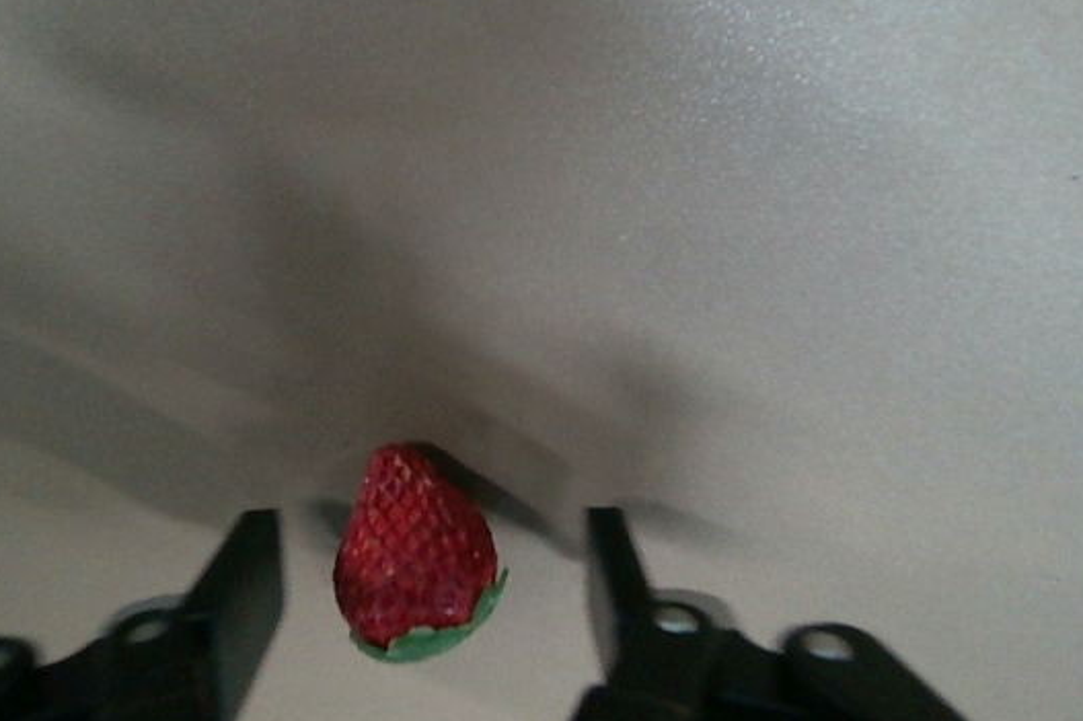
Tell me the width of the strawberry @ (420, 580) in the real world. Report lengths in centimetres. Around 3.0 centimetres, I'd say.
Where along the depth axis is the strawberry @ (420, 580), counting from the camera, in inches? Depth: 5.4 inches.
